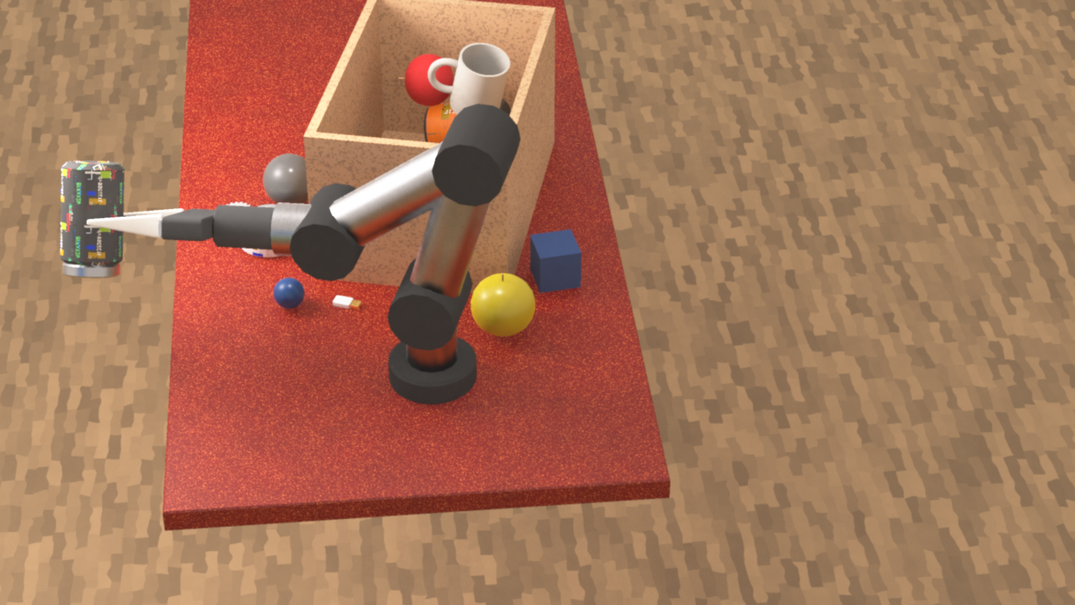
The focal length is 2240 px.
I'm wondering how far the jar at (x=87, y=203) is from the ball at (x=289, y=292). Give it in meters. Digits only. 0.30
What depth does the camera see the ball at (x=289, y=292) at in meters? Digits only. 2.88
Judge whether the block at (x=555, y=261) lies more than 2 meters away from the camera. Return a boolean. True
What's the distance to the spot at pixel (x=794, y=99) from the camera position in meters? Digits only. 4.86
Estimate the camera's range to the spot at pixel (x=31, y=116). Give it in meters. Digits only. 4.80
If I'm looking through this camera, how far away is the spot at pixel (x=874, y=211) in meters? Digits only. 4.51
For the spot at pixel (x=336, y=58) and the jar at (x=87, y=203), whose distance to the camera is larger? spot at pixel (x=336, y=58)
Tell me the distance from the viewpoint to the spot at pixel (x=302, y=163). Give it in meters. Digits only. 3.06
